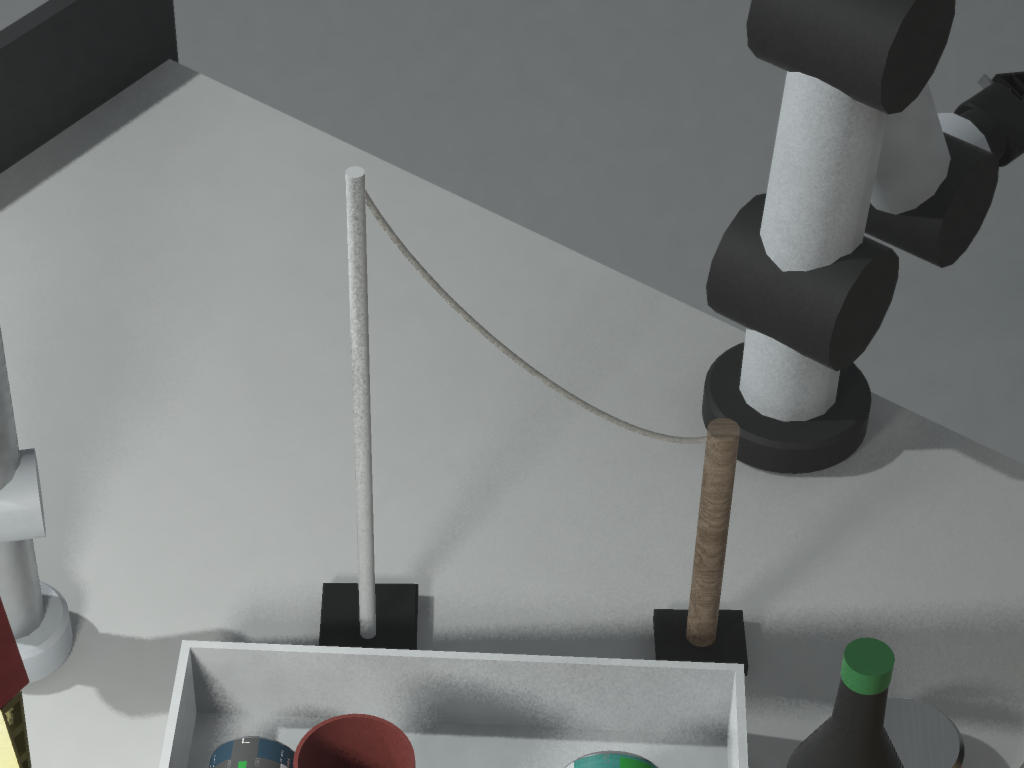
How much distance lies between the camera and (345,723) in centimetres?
163.3

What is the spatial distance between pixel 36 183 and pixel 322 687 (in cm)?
69.7

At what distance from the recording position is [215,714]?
1.770 metres

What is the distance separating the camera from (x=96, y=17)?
2258 millimetres

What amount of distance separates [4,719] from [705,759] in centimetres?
63.5

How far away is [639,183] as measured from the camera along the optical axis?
3.618 meters

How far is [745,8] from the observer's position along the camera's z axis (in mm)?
3966

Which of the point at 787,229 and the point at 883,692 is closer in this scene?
the point at 883,692

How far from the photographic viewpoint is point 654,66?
3840 mm

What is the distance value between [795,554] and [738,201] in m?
1.738

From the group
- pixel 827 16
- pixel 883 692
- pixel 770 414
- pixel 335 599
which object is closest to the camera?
pixel 883 692

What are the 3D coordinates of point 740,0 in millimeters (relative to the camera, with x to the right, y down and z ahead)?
(376, -630, 3983)

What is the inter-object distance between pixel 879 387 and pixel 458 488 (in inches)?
57.29

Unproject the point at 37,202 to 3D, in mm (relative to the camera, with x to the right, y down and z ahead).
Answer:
(-432, -165, 2208)

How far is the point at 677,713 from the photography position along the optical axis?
1.751 metres

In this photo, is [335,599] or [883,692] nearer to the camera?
[883,692]

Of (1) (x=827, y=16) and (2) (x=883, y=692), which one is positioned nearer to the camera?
(2) (x=883, y=692)

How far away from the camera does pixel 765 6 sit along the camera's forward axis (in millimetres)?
1747

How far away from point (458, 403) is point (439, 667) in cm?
35.0

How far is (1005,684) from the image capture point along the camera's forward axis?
1.811 metres

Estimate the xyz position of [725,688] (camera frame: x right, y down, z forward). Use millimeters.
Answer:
(152, 217, 1730)

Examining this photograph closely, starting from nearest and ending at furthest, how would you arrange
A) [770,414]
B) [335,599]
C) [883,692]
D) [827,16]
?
[883,692] → [827,16] → [335,599] → [770,414]

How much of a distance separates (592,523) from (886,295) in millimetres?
295
